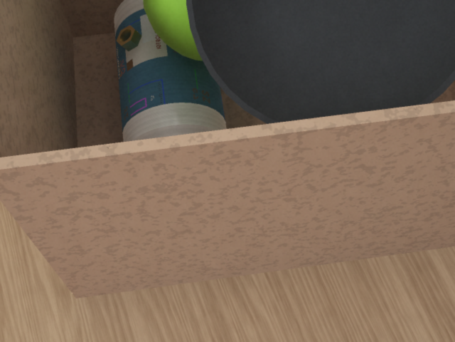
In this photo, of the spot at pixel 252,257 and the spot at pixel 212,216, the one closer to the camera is the spot at pixel 212,216.
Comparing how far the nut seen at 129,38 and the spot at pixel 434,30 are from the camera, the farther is the nut seen at 129,38.
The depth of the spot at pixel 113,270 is 36.4 cm.
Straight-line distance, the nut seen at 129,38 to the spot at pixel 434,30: 18.0 cm.
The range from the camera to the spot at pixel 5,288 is 40.2 cm.
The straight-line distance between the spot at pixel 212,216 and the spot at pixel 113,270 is 8.0 cm.
